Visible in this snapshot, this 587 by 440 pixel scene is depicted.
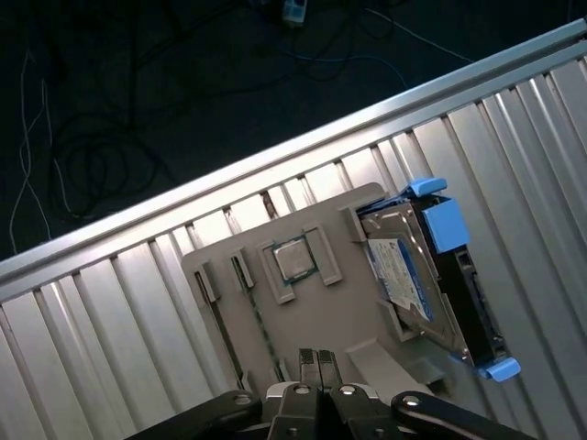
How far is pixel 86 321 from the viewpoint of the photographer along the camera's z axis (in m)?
0.348

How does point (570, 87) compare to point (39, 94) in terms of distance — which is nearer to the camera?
point (570, 87)

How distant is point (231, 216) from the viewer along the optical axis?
36.1cm

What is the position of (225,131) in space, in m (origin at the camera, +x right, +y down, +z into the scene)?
(-0.223, -0.305, 1.181)

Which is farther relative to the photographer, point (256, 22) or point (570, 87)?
point (256, 22)

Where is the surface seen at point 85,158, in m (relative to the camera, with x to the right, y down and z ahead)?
(-0.680, -0.219, 1.176)

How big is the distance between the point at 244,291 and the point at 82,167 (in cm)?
108.1

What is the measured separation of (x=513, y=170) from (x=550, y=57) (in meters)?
0.126

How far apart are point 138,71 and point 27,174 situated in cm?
50.2

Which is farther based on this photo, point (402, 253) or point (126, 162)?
point (126, 162)

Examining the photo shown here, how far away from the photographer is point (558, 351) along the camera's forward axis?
1.189 feet

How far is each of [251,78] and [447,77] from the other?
93.4 centimetres

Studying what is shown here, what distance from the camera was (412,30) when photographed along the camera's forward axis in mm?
1214

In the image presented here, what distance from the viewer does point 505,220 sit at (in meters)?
0.365

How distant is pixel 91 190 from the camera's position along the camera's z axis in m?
1.175

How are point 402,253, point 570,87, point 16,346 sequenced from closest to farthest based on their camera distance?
1. point 402,253
2. point 16,346
3. point 570,87

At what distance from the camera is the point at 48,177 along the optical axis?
1.178 m

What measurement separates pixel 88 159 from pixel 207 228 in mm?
1031

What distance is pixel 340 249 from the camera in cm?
35.1

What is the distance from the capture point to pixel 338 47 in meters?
1.204

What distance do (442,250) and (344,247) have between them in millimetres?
155

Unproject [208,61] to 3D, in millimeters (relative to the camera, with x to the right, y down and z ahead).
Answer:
(-279, -536, 1184)

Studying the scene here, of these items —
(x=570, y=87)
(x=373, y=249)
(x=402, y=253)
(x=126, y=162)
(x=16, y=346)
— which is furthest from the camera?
(x=126, y=162)
